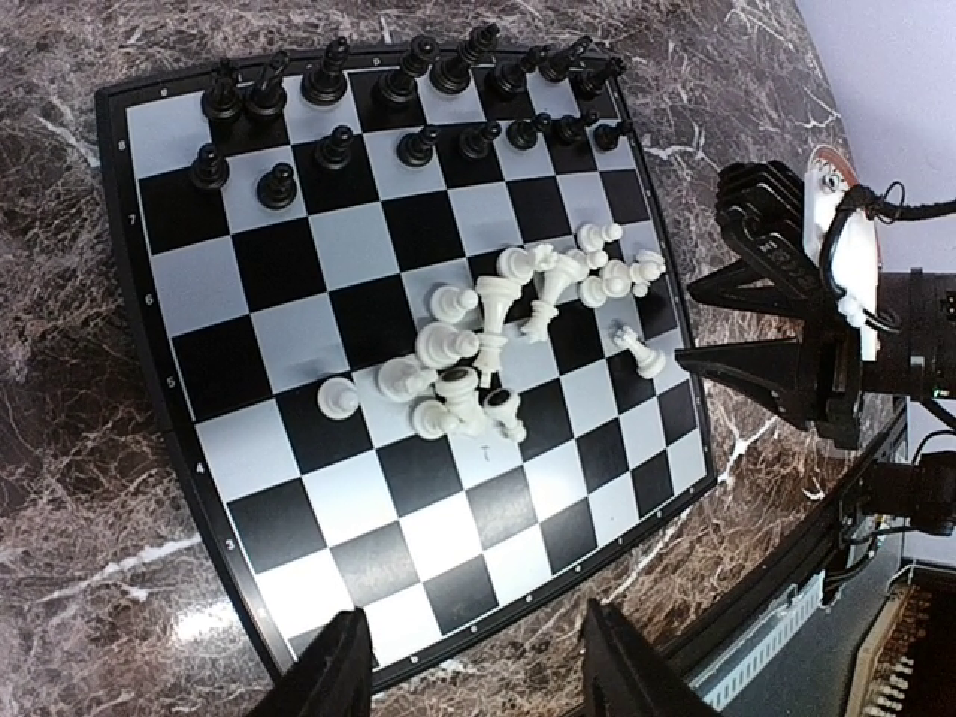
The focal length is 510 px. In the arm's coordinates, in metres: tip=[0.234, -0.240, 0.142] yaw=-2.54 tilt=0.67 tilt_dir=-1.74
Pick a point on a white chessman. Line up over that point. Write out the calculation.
White chessman: at (652, 359)
Spot straight below the gripper: (336, 510)
Offset right in the image ≈ 0.169 m
Offset up in the image ≈ 0.060 m
Image right, in the arm's axes = (cos(yaw), sin(yaw)) = (cos(-2.54), sin(-2.54)) = (-0.824, -0.566)
Image up, in the arm's axes = (-sin(yaw), cos(yaw)) = (0.566, -0.824)
Move = offset right × image right + offset up × image up = 0.169 × (-0.824, -0.566) + 0.060 × (0.566, -0.824) = (-0.105, -0.145) m
Target = tip + move = (0.234, -0.240) + (-0.105, -0.145) = (0.129, -0.385) m
Length of the move = √((-0.105)² + (-0.145)²) = 0.179 m
Already lined up (within 0.02 m)? 0.179 ≥ 0.02, so no
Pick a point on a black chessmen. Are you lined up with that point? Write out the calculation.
Black chessmen: at (323, 82)
Spot straight below the gripper: (336, 510)
Offset right in the image ≈ -0.011 m
Offset up in the image ≈ 0.171 m
Image right, in the arm's axes = (cos(yaw), sin(yaw)) = (cos(-2.54), sin(-2.54)) = (-0.824, -0.566)
Image up, in the arm's axes = (-sin(yaw), cos(yaw)) = (0.566, -0.824)
Move = offset right × image right + offset up × image up = -0.011 × (-0.824, -0.566) + 0.171 × (0.566, -0.824) = (0.106, -0.135) m
Target = tip + move = (0.234, -0.240) + (0.106, -0.135) = (0.340, -0.375) m
Length of the move = √(0.106² + (-0.135)²) = 0.172 m
Lined up (within 0.02 m)? 0.172 ≥ 0.02, so no
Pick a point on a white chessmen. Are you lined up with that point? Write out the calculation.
White chessmen: at (442, 344)
Spot straight below the gripper: (336, 510)
Offset right in the image ≈ 0.040 m
Offset up in the image ≈ 0.065 m
Image right, in the arm's axes = (cos(yaw), sin(yaw)) = (cos(-2.54), sin(-2.54)) = (-0.824, -0.566)
Image up, in the arm's axes = (-sin(yaw), cos(yaw)) = (0.566, -0.824)
Move = offset right × image right + offset up × image up = 0.040 × (-0.824, -0.566) + 0.065 × (0.566, -0.824) = (0.004, -0.076) m
Target = tip + move = (0.234, -0.240) + (0.004, -0.076) = (0.238, -0.316) m
Length of the move = √(0.004² + (-0.076)²) = 0.076 m
Lined up (within 0.02 m)? 0.076 ≥ 0.02, so no
